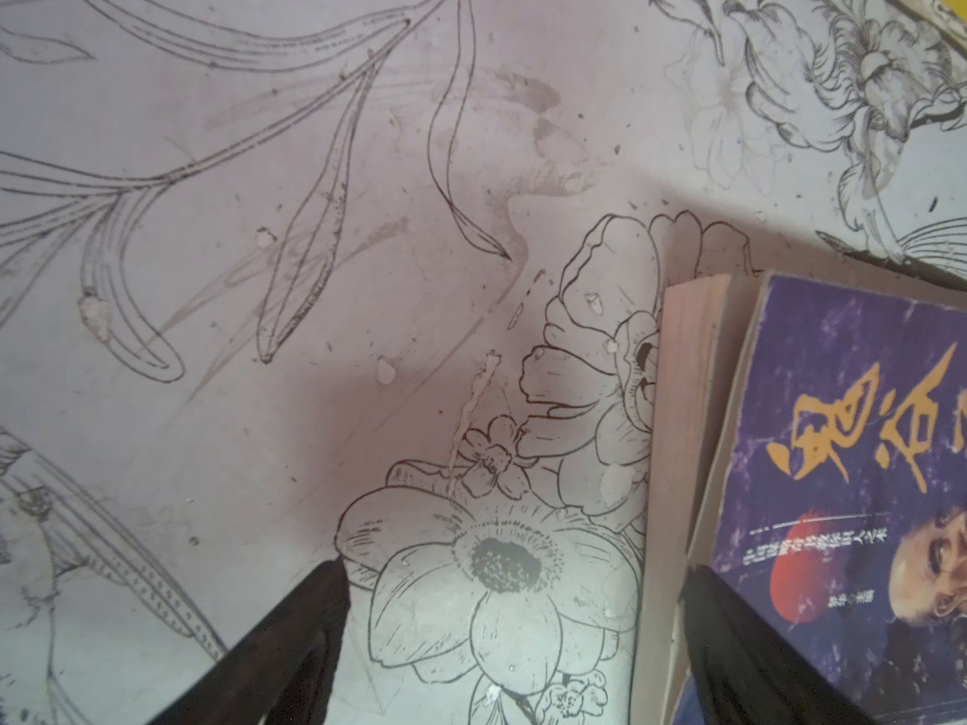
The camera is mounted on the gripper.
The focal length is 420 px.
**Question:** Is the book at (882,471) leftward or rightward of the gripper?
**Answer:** right

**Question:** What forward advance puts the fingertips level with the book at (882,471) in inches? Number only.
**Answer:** 1.8

